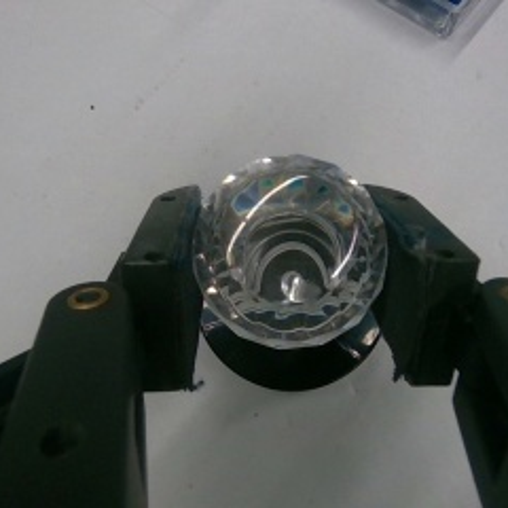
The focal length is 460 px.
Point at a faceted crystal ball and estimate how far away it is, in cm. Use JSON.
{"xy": [288, 238], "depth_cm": 10.1}
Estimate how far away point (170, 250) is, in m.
0.084
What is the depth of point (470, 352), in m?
0.079
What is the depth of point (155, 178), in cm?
15.9
